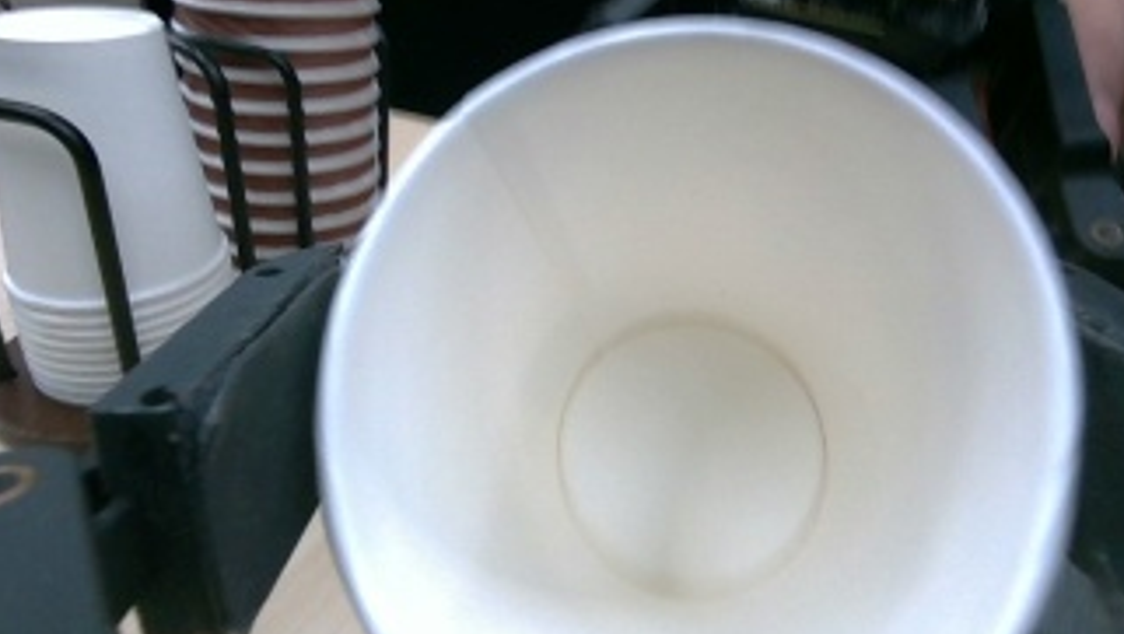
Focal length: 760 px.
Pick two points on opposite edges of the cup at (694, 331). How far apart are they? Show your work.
True size ≈ 7.1 cm
Endpoints: (327, 331), (1073, 331)
Size in the image = 1073 − 327 = 746 px
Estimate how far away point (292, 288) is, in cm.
8.6
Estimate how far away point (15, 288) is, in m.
0.263
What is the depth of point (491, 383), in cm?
9.2
